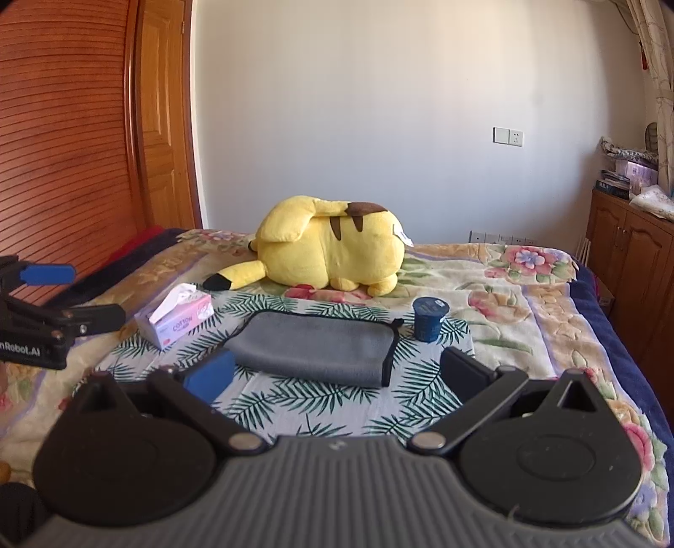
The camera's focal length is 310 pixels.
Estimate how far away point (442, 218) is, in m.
1.64
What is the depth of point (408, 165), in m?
1.56
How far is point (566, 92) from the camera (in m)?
1.12
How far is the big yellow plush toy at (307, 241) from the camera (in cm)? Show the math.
Actual span ≈ 21.9 cm
Opposite edges: (306, 284), (310, 196)
Span in pixels = √((310 − 306)² + (284 − 196)²) = 88 px
Depth = focal length × actual span / span in pixels = 310 × 21.9 / 88 = 77.1 cm
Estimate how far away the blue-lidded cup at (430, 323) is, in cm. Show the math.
Actual span ≈ 8.3 cm
Opposite edges: (430, 296), (430, 342)
Span in pixels = 342 − 296 = 46 px
Depth = focal length × actual span / span in pixels = 310 × 8.3 / 46 = 55.9 cm
